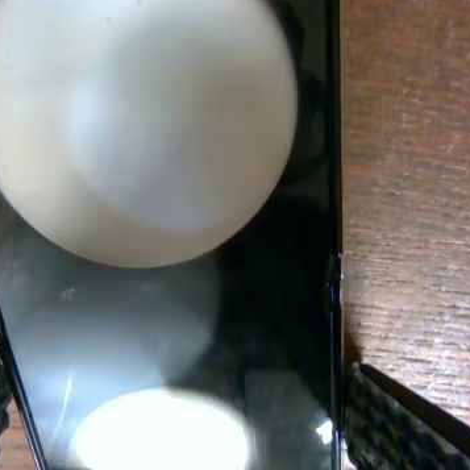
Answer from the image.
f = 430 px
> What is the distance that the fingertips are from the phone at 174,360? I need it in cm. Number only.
0.6
